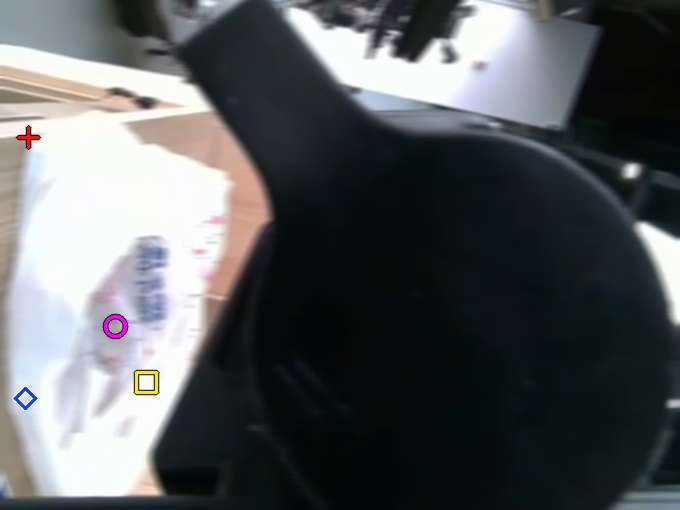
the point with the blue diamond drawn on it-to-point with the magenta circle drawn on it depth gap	0.185 m
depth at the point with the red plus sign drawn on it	0.275 m
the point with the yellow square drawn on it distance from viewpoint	0.427 m
